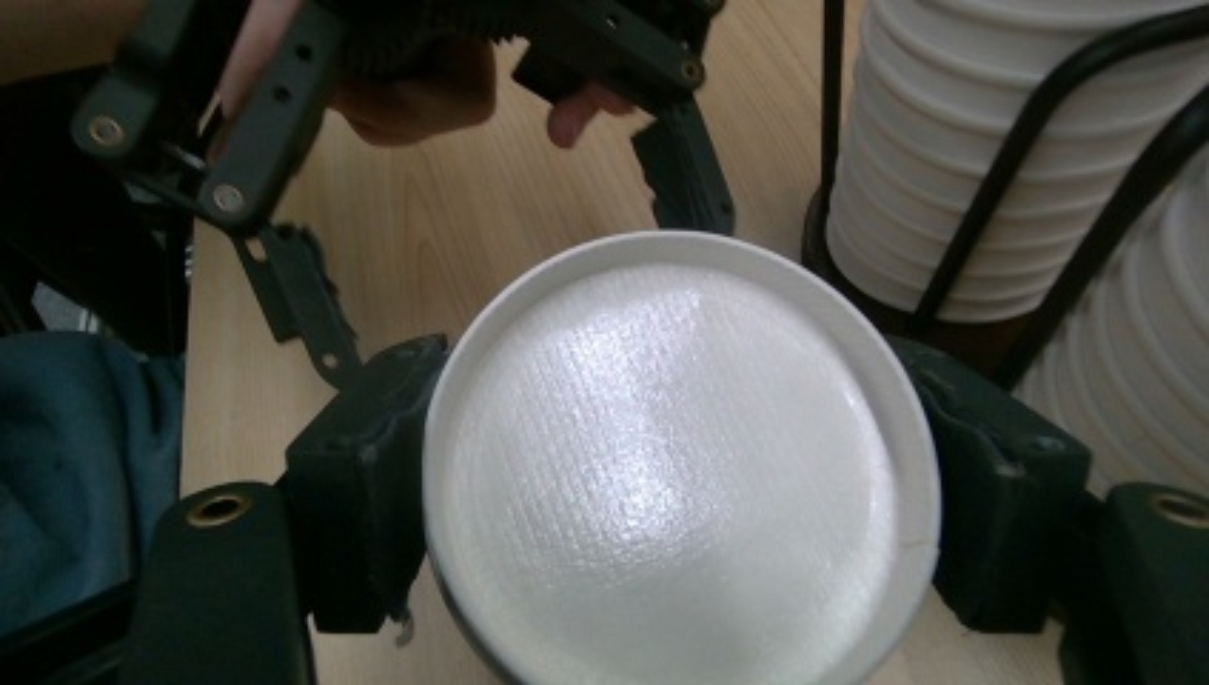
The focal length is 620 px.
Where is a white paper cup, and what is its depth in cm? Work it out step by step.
Position in the image: (680, 472)
Edge pixels: (426, 458), (933, 458)
Apparent span = 933 - 426 = 507 px
Real span: about 6.3 cm
Depth = focal length * real span / apparent span = 620 * 6.3 / 507 = 7.7 cm
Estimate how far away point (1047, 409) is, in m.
0.159
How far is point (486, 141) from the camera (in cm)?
33.6
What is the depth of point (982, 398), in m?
0.080
